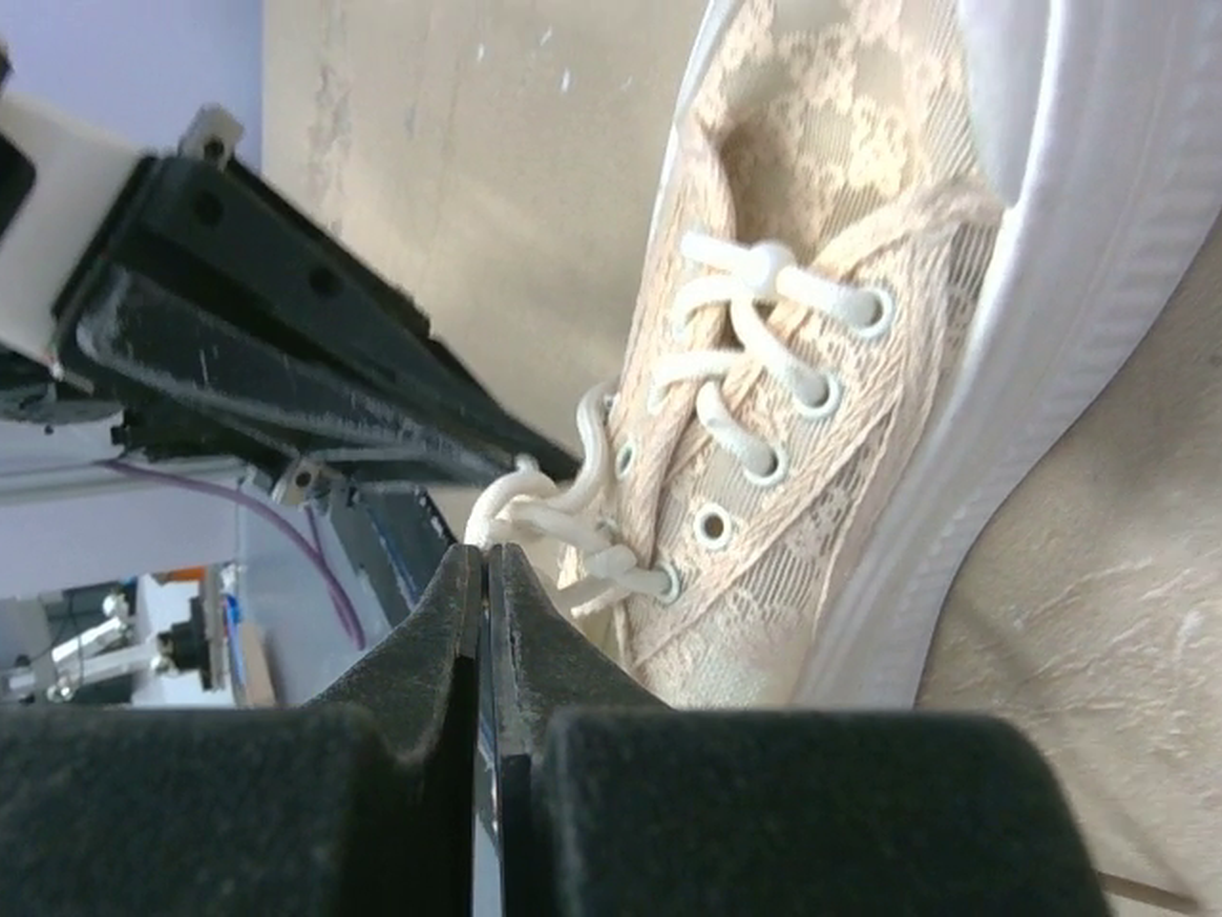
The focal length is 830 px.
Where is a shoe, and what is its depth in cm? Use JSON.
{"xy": [909, 277], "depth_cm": 12.9}
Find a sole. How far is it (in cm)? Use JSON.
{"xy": [1161, 67], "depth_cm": 11.2}
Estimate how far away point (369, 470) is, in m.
0.26
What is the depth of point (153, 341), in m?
0.20
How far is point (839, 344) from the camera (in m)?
0.14
